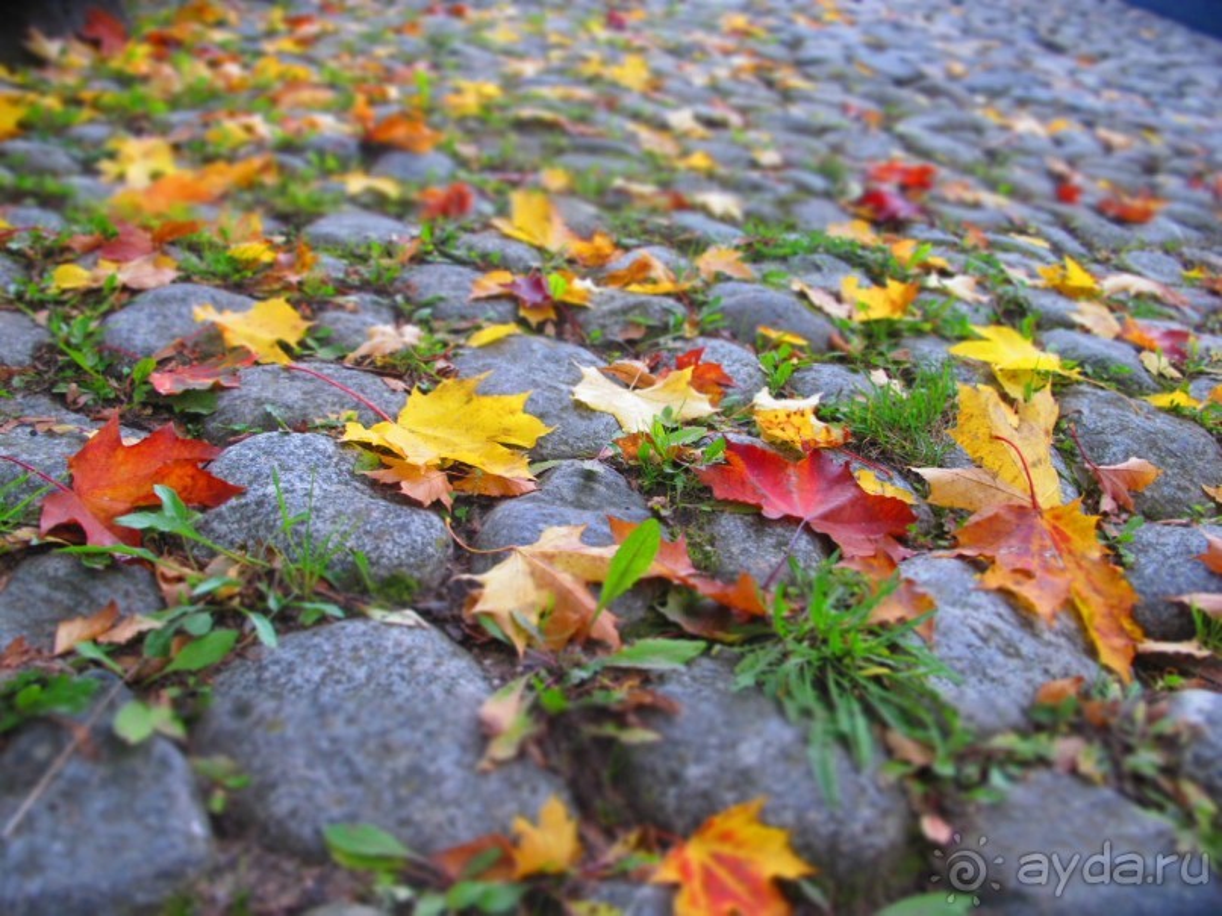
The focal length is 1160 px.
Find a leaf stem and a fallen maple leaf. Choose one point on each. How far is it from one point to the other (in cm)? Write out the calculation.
Leaf stem: at (344, 389), depth ≈ 75.3 cm
Fallen maple leaf: at (810, 495), depth ≈ 67.9 cm
Offset across the image ≈ 29.7 cm
Depth offset = 75.3 - 67.9 = 7.4 cm
Distance = √(offset across the image² + depth offset²) = √(29.7² + 7.4²) = 30.6 cm
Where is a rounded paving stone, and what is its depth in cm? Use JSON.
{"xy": [365, 739], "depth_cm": 54.5}
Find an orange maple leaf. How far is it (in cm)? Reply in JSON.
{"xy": [130, 482], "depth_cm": 65.1}
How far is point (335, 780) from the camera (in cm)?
53.2
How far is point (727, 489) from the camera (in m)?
0.686
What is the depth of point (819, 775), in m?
0.537
